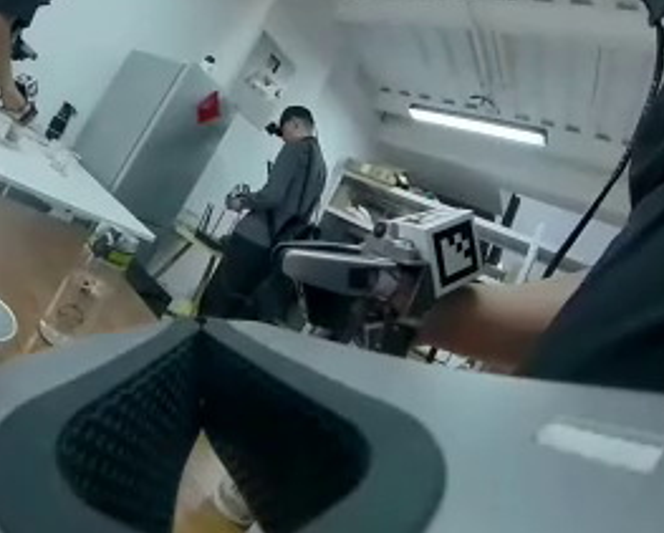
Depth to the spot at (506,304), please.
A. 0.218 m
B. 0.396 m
B
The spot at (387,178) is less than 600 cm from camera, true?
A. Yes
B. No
A
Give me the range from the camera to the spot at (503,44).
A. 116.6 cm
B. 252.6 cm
B
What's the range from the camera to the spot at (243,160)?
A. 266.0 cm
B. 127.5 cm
A
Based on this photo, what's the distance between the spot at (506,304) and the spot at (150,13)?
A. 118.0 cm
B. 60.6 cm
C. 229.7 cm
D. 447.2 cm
C
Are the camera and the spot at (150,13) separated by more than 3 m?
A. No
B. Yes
A
